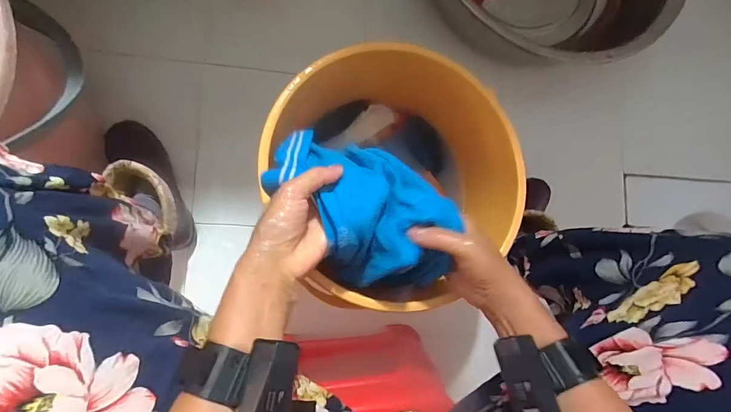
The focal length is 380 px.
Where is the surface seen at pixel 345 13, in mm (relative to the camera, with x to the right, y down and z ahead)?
(-42, -412, 819)

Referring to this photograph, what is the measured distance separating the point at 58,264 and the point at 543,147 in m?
1.073

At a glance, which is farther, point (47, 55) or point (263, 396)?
point (47, 55)

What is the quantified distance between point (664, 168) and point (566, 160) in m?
0.749

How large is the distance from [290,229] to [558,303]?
419mm

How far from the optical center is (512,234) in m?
0.462

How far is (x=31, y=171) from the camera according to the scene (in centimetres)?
32.8

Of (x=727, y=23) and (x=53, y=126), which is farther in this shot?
(x=727, y=23)

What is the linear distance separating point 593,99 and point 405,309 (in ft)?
2.642

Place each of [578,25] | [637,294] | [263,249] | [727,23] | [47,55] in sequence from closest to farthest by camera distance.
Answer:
1. [263,249]
2. [637,294]
3. [47,55]
4. [578,25]
5. [727,23]

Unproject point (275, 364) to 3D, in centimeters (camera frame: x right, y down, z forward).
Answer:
(-5.8, 10.2, 24.8)

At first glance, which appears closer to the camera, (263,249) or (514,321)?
(263,249)

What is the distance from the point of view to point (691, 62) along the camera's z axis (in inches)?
51.51

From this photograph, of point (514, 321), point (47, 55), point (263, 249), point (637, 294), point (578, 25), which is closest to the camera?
point (263, 249)

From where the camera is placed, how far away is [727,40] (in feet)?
3.897

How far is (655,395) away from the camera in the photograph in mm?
328

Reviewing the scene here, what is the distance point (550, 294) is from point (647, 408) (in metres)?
0.224

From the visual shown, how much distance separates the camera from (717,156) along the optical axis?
4.163 ft

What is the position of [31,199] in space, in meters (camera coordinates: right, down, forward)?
(-0.243, -0.005, 0.279)

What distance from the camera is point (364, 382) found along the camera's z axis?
53.9 cm

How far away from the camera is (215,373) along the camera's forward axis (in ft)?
0.882

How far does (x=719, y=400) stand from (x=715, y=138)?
1.357m

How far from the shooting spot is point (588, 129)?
940mm
